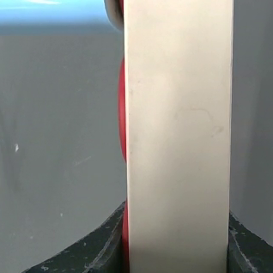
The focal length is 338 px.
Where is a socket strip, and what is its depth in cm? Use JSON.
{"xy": [179, 109], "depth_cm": 8.9}
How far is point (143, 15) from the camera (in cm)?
8.6
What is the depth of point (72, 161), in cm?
27.9
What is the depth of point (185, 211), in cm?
9.3
